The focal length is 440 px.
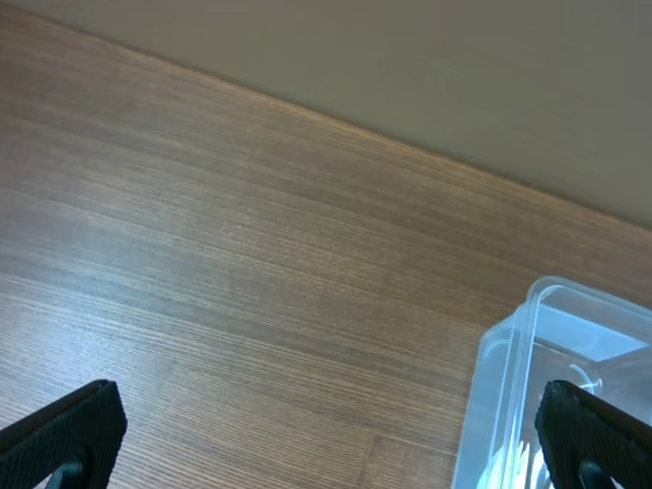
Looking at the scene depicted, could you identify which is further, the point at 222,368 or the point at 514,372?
the point at 222,368

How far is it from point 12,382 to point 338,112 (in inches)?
14.58

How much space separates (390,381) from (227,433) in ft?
0.44

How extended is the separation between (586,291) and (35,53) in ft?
1.84

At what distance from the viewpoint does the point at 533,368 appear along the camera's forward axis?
14.79 inches

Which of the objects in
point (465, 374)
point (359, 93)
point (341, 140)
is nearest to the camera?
point (465, 374)

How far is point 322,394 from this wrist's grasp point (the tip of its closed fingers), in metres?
0.27

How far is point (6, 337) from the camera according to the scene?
0.34 meters

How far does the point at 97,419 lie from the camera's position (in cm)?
8.6

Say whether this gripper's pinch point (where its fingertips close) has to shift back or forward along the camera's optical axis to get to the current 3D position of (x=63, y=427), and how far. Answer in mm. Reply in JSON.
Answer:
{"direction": "back", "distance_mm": 19}

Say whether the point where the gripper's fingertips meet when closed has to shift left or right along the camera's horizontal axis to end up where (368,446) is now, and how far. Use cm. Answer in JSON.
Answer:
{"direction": "right", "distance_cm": 3.2}

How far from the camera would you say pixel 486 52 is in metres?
0.35

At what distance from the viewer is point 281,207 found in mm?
418

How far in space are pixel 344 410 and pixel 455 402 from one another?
0.09m

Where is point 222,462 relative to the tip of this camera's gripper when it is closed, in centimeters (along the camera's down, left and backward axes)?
(12.4, 7.6, -22.4)

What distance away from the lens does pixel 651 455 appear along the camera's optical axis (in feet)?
0.20

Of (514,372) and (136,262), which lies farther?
(136,262)

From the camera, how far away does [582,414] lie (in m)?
0.08

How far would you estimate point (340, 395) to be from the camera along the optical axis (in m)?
0.35

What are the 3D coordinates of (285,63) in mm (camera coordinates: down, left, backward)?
(-177, 39, -431)

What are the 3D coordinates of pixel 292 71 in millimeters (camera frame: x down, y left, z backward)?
(-171, 33, -437)

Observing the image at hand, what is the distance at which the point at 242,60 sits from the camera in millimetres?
447

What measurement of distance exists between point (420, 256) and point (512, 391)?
16.3 centimetres

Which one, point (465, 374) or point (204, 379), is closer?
point (204, 379)

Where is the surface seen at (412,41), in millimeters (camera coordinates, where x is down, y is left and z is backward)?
(-169, -72, -365)

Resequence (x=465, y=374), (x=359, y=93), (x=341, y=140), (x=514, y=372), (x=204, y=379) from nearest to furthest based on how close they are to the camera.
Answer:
(x=514, y=372)
(x=204, y=379)
(x=465, y=374)
(x=359, y=93)
(x=341, y=140)

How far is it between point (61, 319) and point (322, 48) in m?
0.32
